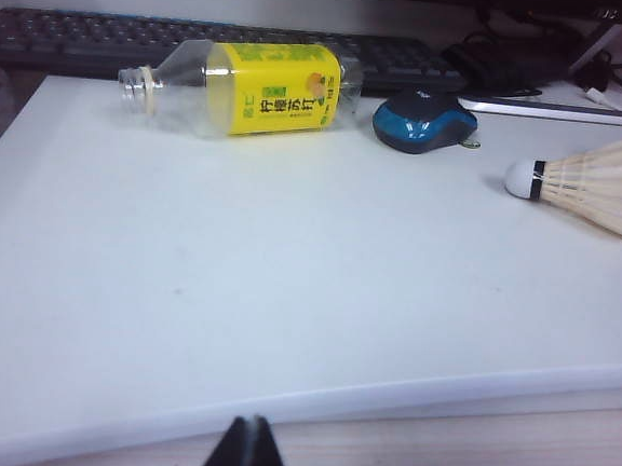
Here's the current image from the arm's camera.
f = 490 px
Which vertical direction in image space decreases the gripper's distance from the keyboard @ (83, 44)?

up

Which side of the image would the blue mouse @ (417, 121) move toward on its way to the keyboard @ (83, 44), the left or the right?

left

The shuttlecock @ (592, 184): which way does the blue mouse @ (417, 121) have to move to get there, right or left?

right

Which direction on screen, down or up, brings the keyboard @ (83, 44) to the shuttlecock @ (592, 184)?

down

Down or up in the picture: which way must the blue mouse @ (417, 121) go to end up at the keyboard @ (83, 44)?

up

